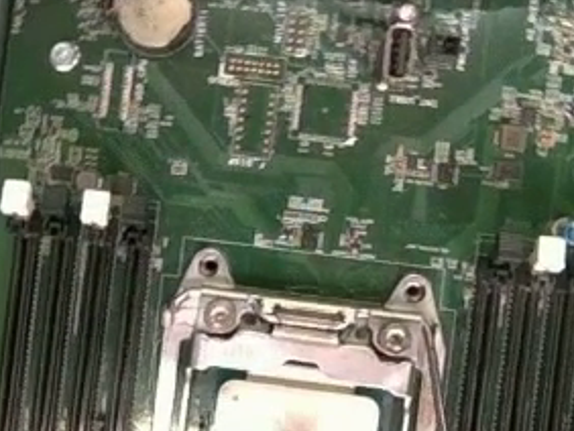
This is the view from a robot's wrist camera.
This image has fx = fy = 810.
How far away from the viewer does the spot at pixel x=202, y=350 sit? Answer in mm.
212
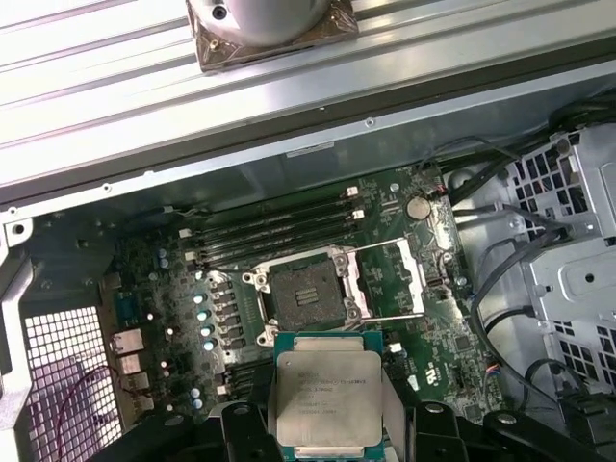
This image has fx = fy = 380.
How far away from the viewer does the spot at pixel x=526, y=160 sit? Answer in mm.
315
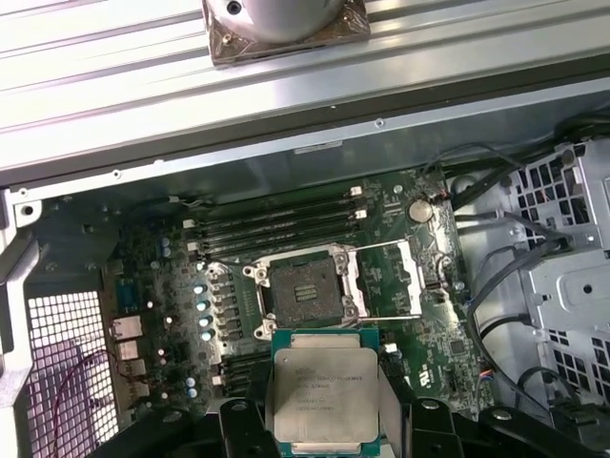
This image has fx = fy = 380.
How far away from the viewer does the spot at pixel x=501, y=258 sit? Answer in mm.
347
